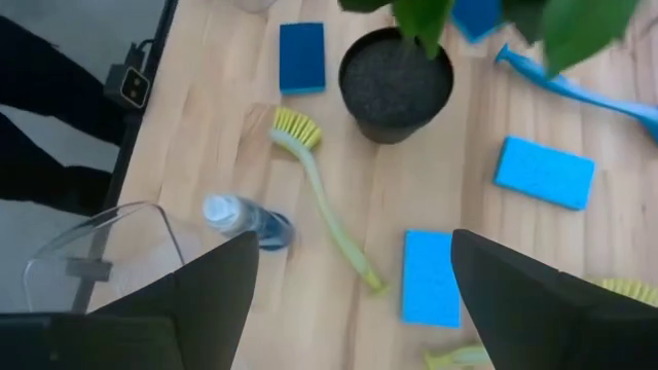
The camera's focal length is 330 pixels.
Suppose the small blue bottle near (x=233, y=215) is rotated so it points at the blue sponge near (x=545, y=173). Does it then point right or left in the camera's view?
Answer:
right
If you swept your gaze across the photo from one side edge to the other, which edge, left or right, should you start from to reach the blue sponge as early as possible?
Answer:
right
A robot reported the small blue bottle near (x=233, y=215) as the less distant object compared with the blue sponge. Was that report accurate?
Answer:
yes
Suppose a lens blur is added that grows stronger with distance from the camera. Which of the blue sponge or the small blue bottle near (x=233, y=215) would be less blurred?
Answer:
the small blue bottle
